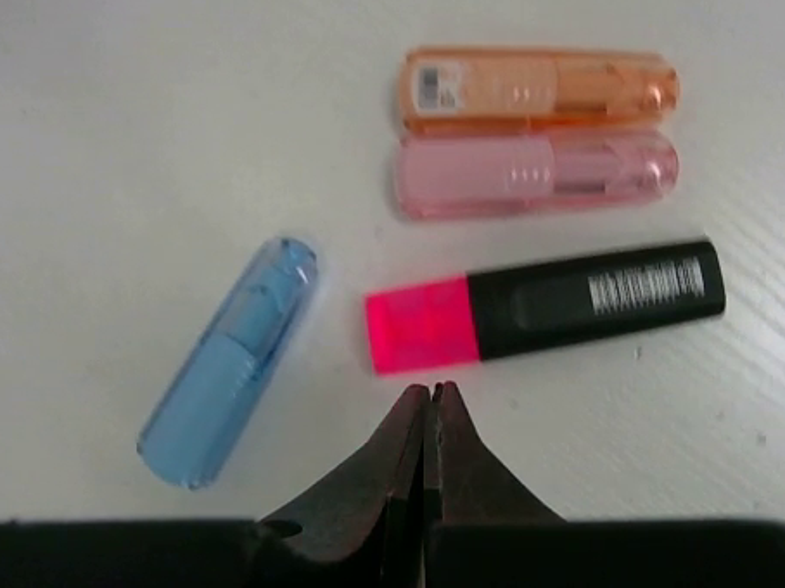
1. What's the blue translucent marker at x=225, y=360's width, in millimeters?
About 25 millimeters
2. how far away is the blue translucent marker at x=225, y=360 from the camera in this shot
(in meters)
About 0.214 meters
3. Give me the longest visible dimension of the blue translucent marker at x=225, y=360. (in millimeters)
About 85 millimeters
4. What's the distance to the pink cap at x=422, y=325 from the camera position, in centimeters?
About 20.4 centimeters
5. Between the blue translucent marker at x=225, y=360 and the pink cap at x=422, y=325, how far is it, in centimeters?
About 6.4 centimeters
